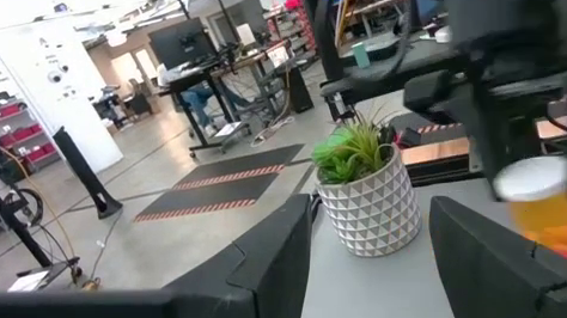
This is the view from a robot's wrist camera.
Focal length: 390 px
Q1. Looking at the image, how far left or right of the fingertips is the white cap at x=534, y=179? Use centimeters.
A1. 11.4 cm right or so.

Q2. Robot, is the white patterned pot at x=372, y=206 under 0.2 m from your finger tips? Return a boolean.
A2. false

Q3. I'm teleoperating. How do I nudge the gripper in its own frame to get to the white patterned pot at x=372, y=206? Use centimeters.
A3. You'd move 3.5 cm right, 19.4 cm down and 35.1 cm forward.

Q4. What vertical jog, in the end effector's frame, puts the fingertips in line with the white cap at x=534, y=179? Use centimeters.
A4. The TCP, moving up or down in the gripper's frame to center on the white cap at x=534, y=179, needs to go 5.0 cm down.

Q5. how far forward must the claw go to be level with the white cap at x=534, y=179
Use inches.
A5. Roughly 5.0 in.

